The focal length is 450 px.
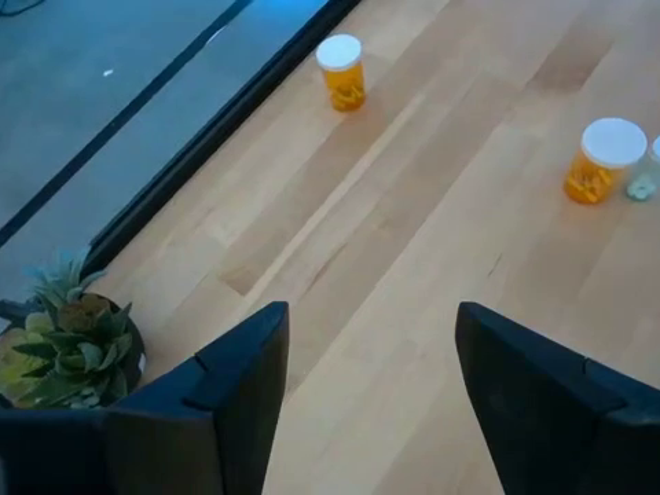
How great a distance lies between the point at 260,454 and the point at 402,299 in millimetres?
316

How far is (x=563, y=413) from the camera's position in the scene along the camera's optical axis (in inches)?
2.50

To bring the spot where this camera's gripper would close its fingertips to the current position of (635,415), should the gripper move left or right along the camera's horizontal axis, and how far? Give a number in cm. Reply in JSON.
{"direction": "right", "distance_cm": 3.0}

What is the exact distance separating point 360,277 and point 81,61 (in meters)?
2.26

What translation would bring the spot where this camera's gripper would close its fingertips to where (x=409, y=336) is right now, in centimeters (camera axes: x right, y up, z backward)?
(5.6, -5.5, -26.4)

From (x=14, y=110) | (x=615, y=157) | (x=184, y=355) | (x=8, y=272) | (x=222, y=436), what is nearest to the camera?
(x=222, y=436)

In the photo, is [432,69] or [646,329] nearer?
[646,329]

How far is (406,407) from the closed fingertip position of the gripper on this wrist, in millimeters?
267

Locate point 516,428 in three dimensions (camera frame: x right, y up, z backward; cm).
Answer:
(3.2, -3.1, -7.6)

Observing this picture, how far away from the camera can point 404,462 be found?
333mm

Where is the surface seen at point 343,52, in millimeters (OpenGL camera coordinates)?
(13, 192, -440)

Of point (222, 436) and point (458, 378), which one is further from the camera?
point (458, 378)

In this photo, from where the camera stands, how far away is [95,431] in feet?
0.12

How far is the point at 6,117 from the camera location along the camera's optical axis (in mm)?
2000

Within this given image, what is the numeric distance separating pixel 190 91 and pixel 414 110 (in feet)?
5.31

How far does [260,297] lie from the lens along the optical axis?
0.41m

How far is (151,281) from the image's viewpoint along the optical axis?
0.44 meters

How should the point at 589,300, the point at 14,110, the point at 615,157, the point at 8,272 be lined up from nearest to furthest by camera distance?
the point at 615,157, the point at 589,300, the point at 8,272, the point at 14,110

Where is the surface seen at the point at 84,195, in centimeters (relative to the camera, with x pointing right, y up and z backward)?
(-94.2, 19.8, -170.1)

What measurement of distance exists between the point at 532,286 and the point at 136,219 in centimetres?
39.1

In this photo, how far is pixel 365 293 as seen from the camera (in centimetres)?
39.7

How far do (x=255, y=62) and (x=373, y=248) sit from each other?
5.545 ft

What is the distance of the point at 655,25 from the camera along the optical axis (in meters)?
0.47

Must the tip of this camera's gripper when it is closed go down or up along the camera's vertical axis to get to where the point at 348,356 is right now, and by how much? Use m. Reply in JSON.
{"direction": "down", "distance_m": 0.072}

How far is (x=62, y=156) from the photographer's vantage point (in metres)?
1.82

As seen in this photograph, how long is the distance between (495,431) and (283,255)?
355mm

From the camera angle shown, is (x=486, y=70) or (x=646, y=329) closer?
(x=646, y=329)
